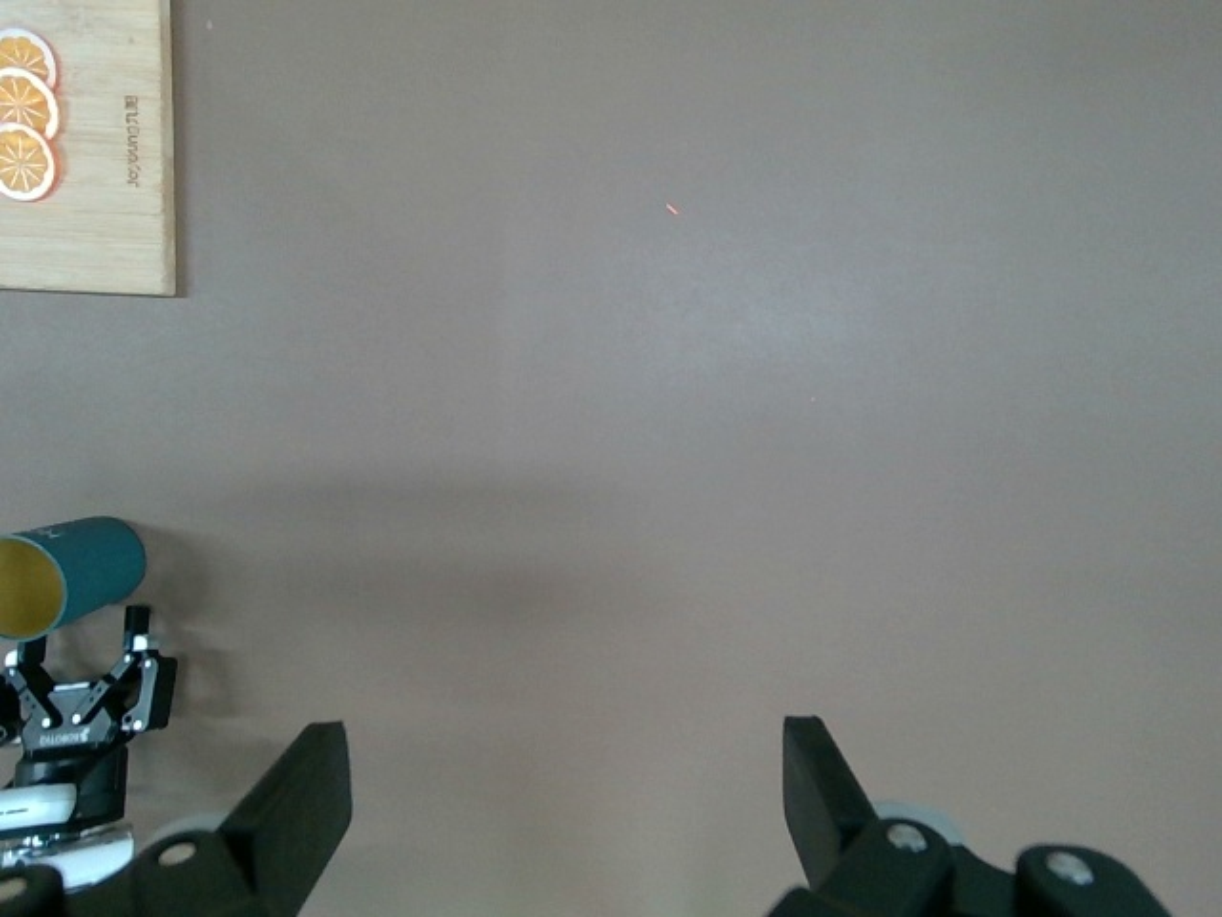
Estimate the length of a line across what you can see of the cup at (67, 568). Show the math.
True size: about 7.5 cm
Opposite edges: (57, 524), (78, 617)
Size in the image = sqrt((78 - 57)^2 + (617 - 524)^2) = 95 px
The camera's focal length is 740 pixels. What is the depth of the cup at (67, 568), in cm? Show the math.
Distance from the camera = focal length * true size / size in the image = 740 * 7.5 / 95 = 58.4 cm
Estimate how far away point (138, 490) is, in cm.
63.2
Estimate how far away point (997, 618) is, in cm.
63.7
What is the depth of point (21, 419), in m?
0.625
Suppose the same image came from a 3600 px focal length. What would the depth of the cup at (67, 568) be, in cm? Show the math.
Distance from the camera = focal length * true size / size in the image = 3600 * 7.5 / 95 = 284.2 cm
